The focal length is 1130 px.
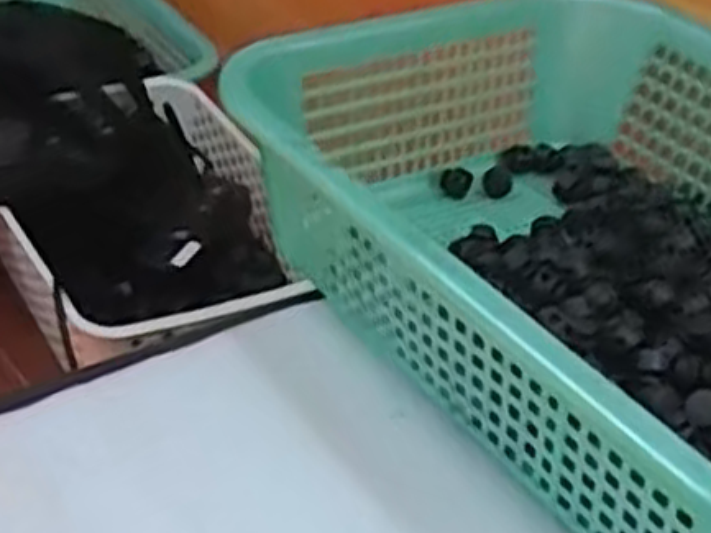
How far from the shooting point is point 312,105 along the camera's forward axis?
600mm

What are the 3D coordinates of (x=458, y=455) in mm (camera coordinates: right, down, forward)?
(44, 82, 485)

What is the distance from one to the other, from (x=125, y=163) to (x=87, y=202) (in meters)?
0.050

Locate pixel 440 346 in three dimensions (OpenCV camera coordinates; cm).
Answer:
(3.6, 3.4, 47.7)

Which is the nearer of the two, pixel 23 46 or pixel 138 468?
pixel 138 468

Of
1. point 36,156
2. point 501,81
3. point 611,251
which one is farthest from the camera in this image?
point 36,156

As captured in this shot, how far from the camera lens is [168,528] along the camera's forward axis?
43.9 centimetres

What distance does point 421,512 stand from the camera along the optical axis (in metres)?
0.460

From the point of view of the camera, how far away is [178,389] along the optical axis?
50.2 centimetres

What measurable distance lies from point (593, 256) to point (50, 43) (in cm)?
46.5

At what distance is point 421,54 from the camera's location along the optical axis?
0.638 meters

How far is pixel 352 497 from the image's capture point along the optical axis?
462 millimetres

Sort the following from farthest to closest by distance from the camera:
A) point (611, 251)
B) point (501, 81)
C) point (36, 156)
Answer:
1. point (36, 156)
2. point (501, 81)
3. point (611, 251)

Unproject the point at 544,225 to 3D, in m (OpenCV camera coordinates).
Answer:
(0.102, -0.021, 0.618)

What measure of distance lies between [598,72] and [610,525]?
0.346 metres

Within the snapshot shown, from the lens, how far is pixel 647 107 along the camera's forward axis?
683 mm

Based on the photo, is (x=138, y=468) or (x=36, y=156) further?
(x=36, y=156)

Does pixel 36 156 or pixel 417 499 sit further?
pixel 36 156

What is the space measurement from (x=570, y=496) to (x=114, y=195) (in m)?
0.484

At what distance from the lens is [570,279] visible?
0.549 metres

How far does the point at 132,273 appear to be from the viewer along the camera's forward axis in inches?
31.64

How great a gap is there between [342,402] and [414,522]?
72 millimetres

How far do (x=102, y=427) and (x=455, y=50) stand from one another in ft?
1.015
